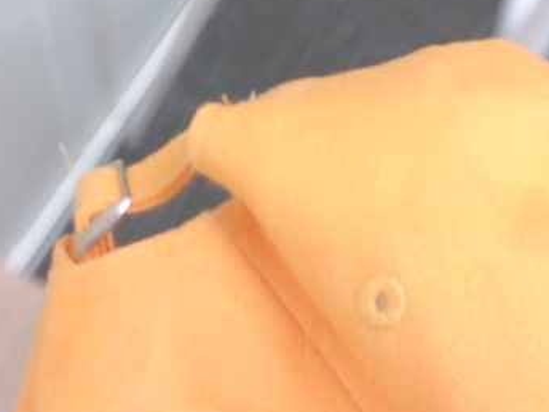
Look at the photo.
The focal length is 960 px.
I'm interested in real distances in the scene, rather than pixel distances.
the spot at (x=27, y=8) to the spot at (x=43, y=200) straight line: 39.9 cm
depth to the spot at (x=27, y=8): 79.6 cm
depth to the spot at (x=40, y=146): 101.5 cm
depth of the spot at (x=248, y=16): 139.5 cm
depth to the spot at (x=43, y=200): 115.6 cm
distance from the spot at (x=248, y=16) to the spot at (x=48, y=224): 41.6 cm
